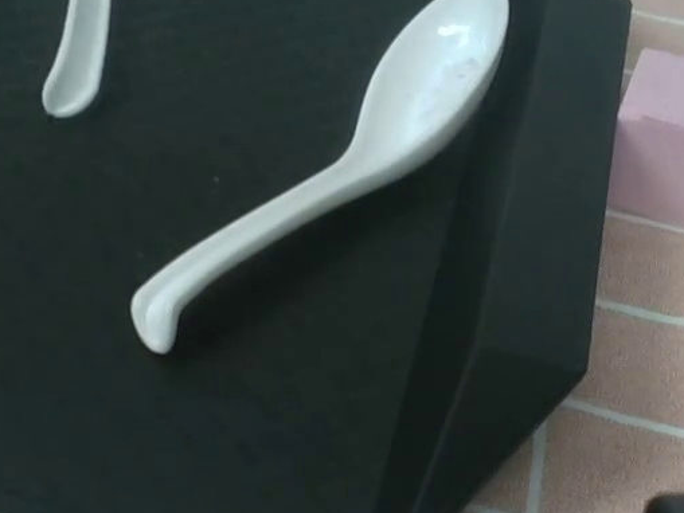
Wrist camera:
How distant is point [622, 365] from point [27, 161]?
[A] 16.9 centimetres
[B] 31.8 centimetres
A
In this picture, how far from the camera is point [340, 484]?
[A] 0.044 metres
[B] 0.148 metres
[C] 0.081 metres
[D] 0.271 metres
D
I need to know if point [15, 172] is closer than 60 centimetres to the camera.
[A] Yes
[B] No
A
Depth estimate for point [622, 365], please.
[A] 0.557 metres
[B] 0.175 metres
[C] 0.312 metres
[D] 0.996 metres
C
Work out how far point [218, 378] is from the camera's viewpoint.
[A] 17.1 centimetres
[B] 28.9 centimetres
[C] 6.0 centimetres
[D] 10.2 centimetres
B
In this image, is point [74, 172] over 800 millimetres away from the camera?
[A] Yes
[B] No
B
